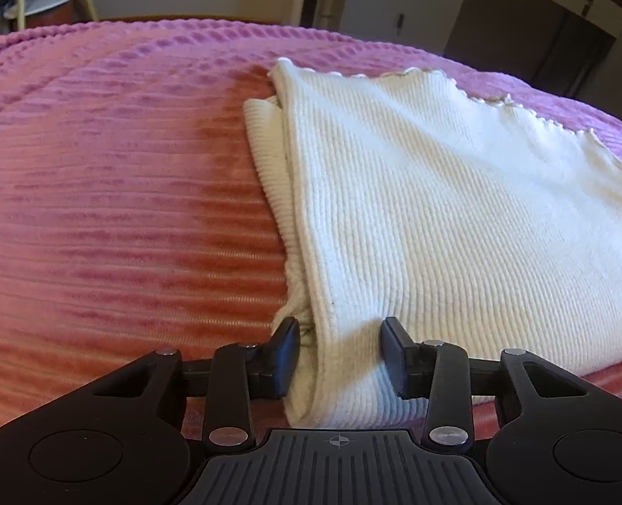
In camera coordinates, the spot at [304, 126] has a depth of 7.7 in.
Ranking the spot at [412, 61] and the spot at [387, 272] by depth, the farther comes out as the spot at [412, 61].
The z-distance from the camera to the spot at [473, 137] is 9.8 in.
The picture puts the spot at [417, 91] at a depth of 10.2 in.
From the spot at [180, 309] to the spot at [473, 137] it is 9.0 in.
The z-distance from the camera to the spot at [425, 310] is 5.7 in.
